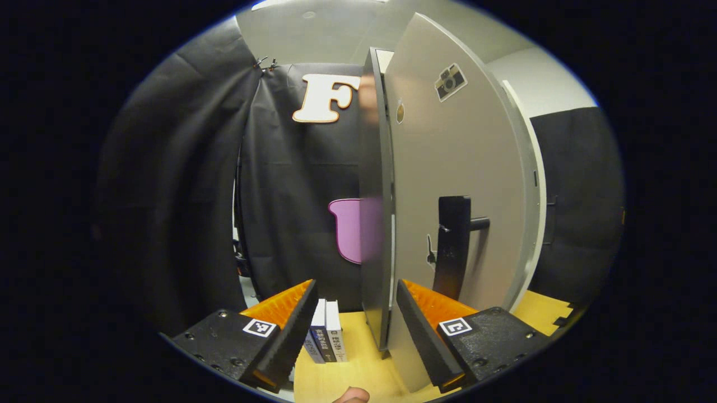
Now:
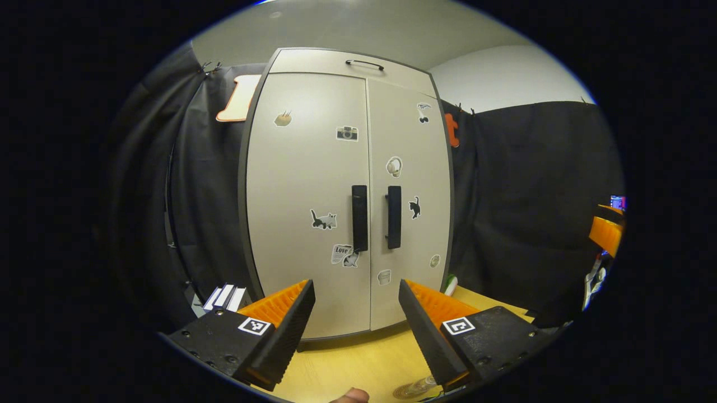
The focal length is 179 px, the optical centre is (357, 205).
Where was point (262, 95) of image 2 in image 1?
[395, 92]
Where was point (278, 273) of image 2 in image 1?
hidden
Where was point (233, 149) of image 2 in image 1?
[316, 153]
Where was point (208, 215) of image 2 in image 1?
[286, 225]
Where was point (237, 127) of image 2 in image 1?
[319, 129]
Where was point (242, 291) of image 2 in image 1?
[334, 304]
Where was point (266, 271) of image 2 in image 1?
hidden
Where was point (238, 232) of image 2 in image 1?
[323, 242]
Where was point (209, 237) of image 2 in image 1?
[285, 249]
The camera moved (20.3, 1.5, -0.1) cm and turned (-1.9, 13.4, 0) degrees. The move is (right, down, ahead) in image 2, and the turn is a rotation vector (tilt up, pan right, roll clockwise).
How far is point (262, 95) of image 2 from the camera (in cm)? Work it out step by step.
Match in image 1: (395, 92)
Lens distortion: too large to triangulate
Depth ≈ 26.5 cm
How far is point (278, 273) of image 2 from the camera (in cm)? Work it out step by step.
Match in image 1: hidden, so can't triangulate
Depth ≈ 29.7 cm
